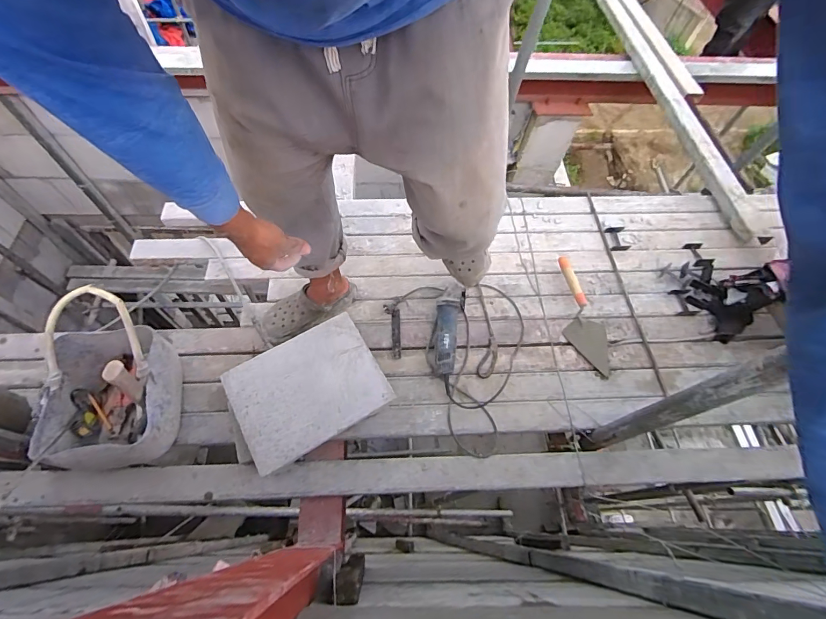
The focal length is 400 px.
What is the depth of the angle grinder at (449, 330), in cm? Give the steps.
Edges: (452, 285), (442, 377)
Physical size ≈ 26.4 cm
Apparent size = √((452 - 442)² + (377 - 285)²) = 93 px
Depth = focal length × physical size / apparent size = 400 × 26.4 / 93 = 113.5 cm
